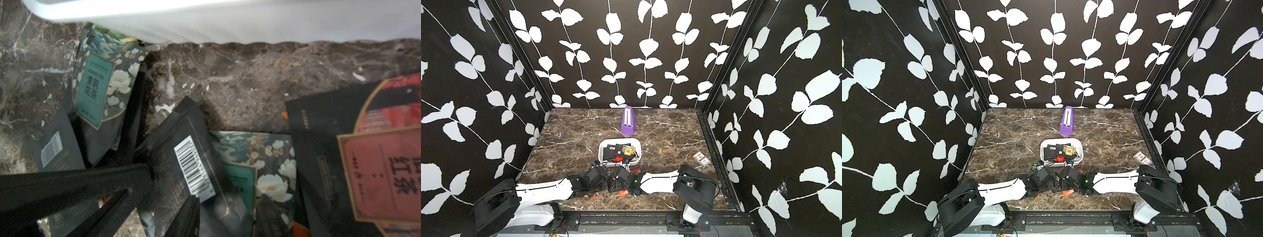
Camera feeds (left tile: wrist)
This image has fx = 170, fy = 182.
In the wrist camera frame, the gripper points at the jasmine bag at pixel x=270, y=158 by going up.
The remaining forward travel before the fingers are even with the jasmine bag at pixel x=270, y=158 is 12 millimetres.
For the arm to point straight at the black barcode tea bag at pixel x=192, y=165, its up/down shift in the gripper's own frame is 3 millimetres up.
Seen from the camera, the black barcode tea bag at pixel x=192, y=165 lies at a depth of 113 millimetres.
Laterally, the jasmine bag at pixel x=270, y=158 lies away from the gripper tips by 26 millimetres to the right.
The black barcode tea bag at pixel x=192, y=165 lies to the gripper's left.
